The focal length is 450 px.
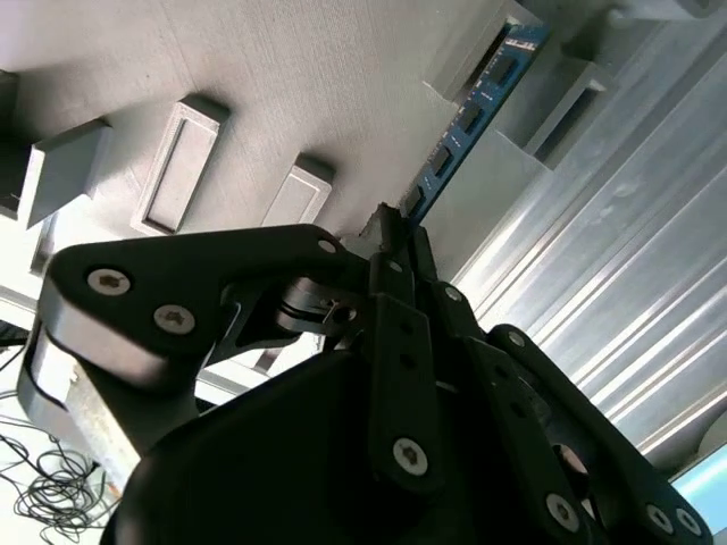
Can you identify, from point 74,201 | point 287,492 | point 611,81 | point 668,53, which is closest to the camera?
point 287,492

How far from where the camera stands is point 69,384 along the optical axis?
0.075 m

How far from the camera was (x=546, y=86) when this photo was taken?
0.535 feet

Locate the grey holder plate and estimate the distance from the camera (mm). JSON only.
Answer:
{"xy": [285, 80], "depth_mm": 167}

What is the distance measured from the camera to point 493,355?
10.0cm

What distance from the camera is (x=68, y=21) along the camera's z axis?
0.157 meters

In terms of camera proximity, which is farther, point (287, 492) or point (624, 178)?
point (624, 178)

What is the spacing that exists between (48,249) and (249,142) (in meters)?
0.116

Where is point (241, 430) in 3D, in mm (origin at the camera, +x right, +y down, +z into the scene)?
(-18, 23, 65)

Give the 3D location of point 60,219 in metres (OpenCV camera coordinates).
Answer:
(-0.137, -0.022, 0.202)

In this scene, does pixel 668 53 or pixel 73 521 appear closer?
pixel 668 53

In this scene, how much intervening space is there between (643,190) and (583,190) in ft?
0.090

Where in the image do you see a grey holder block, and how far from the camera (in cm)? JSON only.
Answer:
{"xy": [534, 85], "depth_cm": 16.7}

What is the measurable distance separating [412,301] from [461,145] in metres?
0.064

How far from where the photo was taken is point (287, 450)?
6.6 cm

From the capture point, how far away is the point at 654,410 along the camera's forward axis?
268 millimetres

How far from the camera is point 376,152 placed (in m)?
0.182

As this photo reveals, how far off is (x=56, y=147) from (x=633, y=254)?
244 mm

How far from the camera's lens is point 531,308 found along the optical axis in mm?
229
